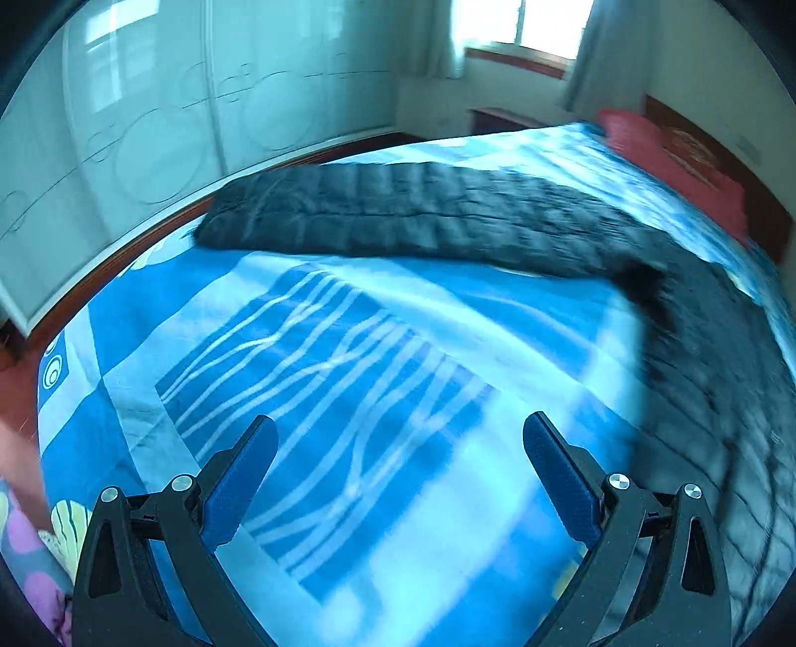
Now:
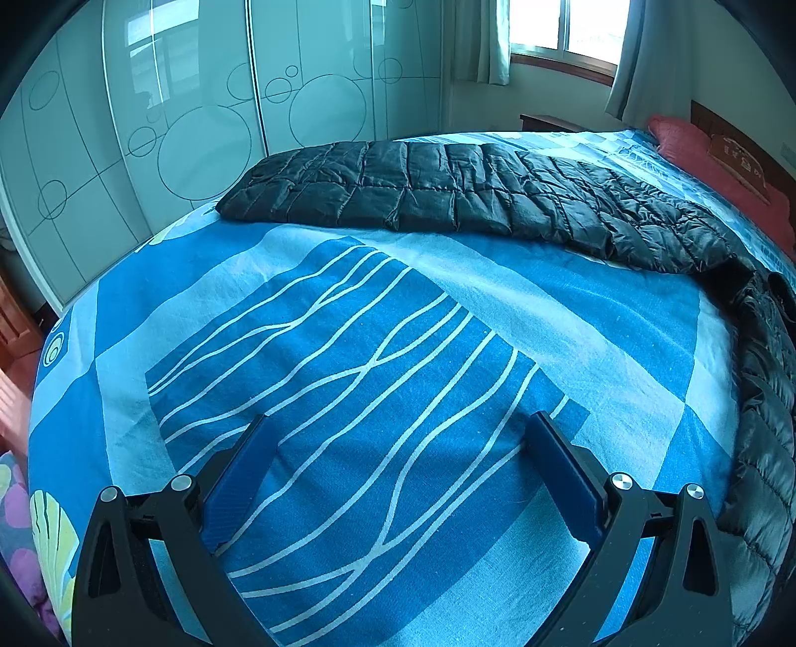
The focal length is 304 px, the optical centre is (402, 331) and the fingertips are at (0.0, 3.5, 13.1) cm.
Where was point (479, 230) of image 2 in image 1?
[413, 252]
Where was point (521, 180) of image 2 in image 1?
[451, 202]
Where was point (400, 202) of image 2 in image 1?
[349, 230]
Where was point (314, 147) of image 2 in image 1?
[272, 169]
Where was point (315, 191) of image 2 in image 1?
[277, 220]
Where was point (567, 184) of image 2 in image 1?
[494, 201]
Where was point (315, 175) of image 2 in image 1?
[276, 204]
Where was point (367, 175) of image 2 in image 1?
[322, 202]
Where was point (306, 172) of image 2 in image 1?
[268, 200]
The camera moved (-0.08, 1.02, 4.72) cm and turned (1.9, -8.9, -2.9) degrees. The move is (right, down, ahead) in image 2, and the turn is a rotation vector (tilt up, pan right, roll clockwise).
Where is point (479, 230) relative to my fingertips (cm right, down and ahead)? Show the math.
Same point in image 1: (413, 252)
Lens distortion: too large to triangulate
Depth ≈ 17.3 cm
Right of the camera ≈ 4.7 cm
Down from the camera ≈ -6.2 cm
Offset = (right, down, depth) − fingertips = (4.7, -6.2, 17.3) − (0.0, 3.5, 13.1) = (4.7, -9.7, 4.2) cm
Between the fingers? no
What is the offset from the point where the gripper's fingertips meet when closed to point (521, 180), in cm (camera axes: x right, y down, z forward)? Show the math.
Same point in image 1: (451, 202)
Lens distortion: too large to triangulate
Depth ≈ 20.7 cm
Right of the camera ≈ 9.5 cm
Down from the camera ≈ -12.0 cm
Offset = (right, down, depth) − fingertips = (9.5, -12.0, 20.7) − (0.0, 3.5, 13.1) = (9.5, -15.5, 7.6) cm
Between the fingers? no
